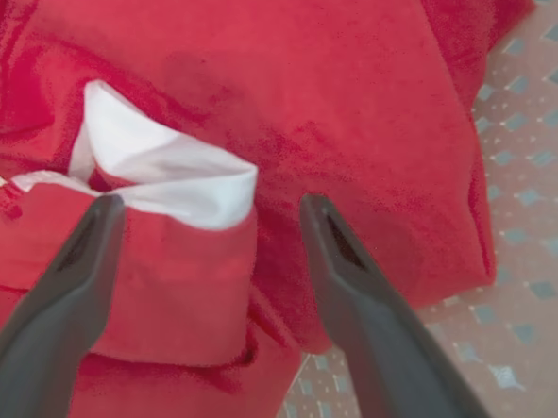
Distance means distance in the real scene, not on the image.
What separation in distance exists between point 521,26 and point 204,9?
0.10m

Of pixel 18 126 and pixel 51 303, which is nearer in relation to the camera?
pixel 51 303

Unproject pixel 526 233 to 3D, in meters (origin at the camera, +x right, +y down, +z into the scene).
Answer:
(0.068, 0.006, 0.137)

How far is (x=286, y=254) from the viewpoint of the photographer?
0.464 feet

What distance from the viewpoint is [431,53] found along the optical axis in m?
0.12

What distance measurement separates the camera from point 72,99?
13.3 cm

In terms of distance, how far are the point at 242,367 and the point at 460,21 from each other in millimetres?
117

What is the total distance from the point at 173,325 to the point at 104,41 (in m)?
0.08

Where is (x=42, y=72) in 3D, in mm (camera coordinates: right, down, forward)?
(-72, -42, 132)

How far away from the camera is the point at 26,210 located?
5.33 inches

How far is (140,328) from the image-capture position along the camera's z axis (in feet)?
0.40

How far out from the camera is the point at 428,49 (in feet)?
0.38

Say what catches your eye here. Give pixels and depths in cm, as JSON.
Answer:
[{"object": "clothing", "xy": [283, 39], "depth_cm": 11.7}, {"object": "white cuff", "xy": [169, 176], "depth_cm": 12.1}]

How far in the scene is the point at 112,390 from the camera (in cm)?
12.5

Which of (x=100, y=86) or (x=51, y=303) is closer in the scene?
(x=51, y=303)

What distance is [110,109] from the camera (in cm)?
12.2

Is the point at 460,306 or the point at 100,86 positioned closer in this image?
the point at 100,86

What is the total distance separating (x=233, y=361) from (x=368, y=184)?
6.4 cm
